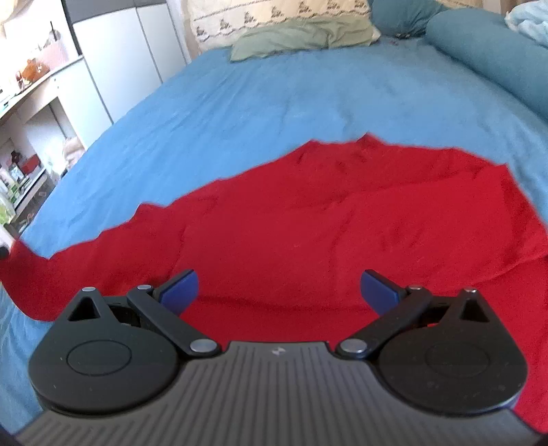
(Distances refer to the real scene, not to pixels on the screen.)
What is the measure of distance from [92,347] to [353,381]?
0.06m

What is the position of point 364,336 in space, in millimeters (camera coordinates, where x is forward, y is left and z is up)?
(62, -23, -33)

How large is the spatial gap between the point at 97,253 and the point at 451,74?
85.1 cm

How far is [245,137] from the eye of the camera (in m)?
0.39

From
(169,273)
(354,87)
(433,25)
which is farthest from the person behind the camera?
(433,25)

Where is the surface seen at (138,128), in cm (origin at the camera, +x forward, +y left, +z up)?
(55.6, 36.0, 22.7)

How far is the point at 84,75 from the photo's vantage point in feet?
2.02

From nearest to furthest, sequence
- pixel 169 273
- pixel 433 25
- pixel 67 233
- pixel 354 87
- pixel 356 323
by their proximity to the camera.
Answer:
pixel 356 323 < pixel 169 273 < pixel 67 233 < pixel 354 87 < pixel 433 25

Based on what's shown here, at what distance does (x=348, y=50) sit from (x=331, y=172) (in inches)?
30.03

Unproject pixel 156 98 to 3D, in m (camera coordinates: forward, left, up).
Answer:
(0.718, 0.407, 0.395)

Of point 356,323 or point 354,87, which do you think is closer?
point 356,323

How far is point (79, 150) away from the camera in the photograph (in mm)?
712

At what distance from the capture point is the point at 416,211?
220mm

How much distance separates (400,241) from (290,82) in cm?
51.7

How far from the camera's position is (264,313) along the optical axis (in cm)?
18.5

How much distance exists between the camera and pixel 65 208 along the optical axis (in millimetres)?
364

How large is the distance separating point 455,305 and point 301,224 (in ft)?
0.57

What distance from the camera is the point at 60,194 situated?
1.336ft

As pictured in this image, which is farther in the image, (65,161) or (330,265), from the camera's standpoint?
(65,161)

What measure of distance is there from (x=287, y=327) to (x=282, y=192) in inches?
5.86

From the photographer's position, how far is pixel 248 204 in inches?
10.79

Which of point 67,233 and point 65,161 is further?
point 65,161

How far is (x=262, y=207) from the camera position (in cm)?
26.6
